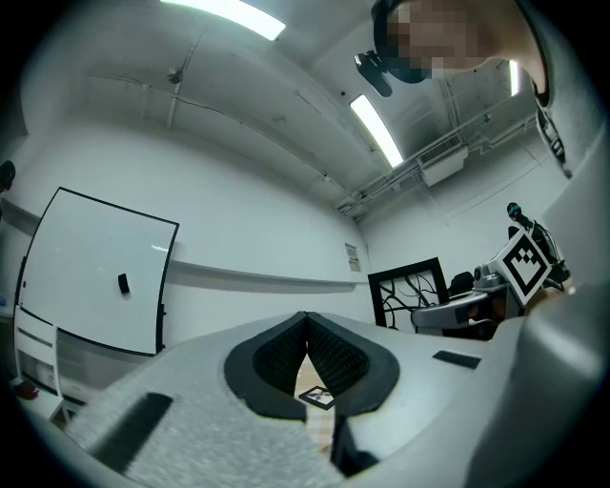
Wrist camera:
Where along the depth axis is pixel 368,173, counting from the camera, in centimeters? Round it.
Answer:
222 cm
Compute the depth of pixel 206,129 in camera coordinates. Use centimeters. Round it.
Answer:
117 cm
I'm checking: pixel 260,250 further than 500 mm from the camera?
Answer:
yes
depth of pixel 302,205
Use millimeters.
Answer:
1839 mm
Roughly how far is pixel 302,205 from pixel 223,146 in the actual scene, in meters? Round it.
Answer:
1.17 m
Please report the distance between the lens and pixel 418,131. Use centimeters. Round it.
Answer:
151 cm
